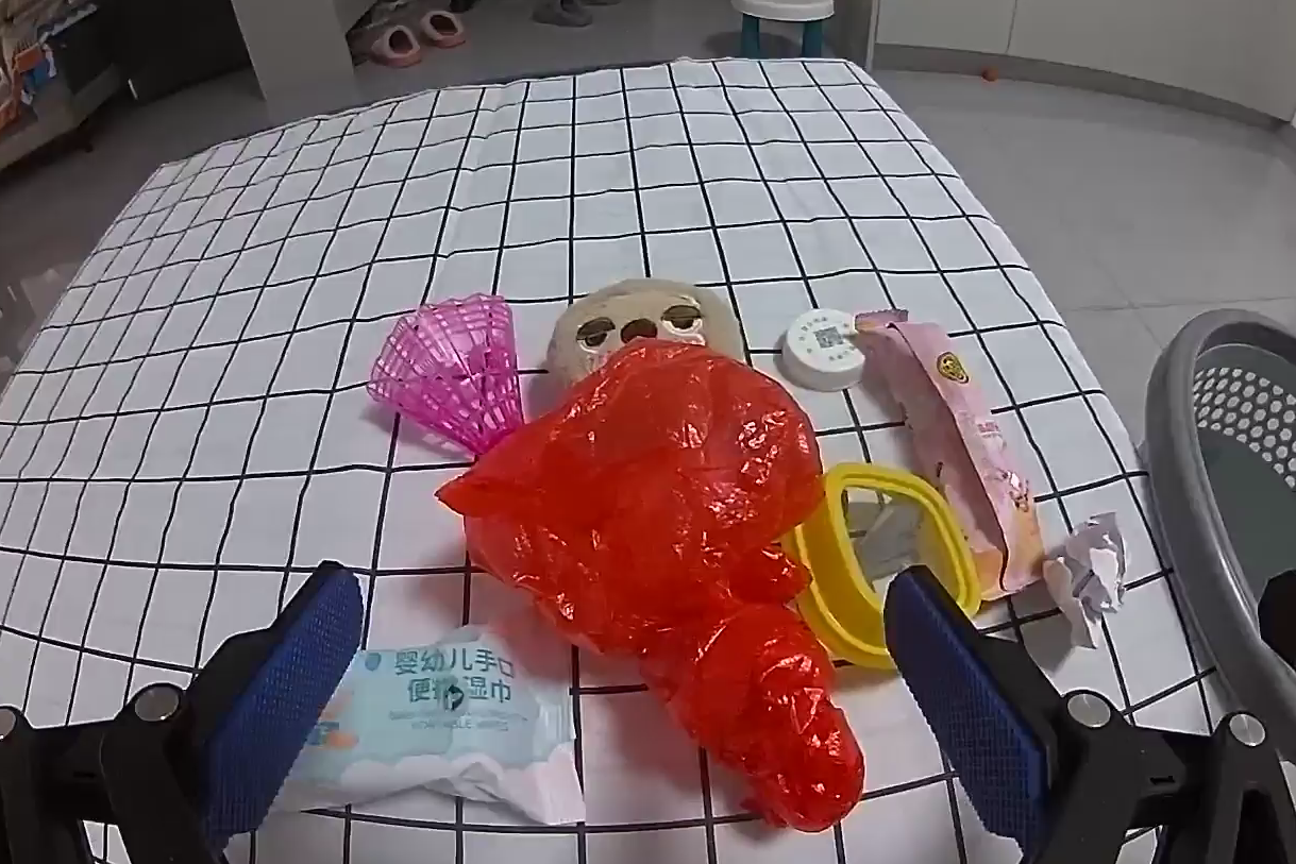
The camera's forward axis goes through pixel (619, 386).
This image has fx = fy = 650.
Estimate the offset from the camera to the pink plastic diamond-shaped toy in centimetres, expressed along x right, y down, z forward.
(-7.1, -0.7, 24.7)

